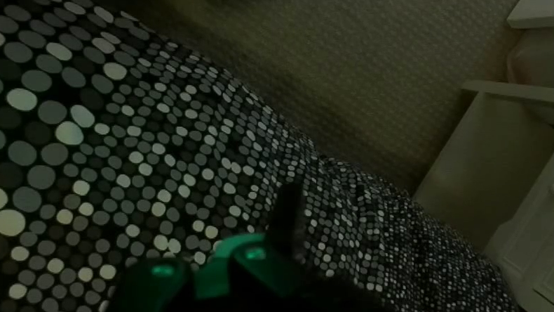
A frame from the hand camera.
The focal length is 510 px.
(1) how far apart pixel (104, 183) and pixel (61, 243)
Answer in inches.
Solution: 2.4 inches
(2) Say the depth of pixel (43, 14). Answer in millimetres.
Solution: 542 millimetres
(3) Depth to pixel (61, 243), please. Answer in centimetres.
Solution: 46.1 centimetres
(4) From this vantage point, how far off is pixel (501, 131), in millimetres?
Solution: 1141 millimetres
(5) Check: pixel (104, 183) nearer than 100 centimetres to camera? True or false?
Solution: true
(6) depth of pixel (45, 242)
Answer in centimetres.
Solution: 45.7 centimetres
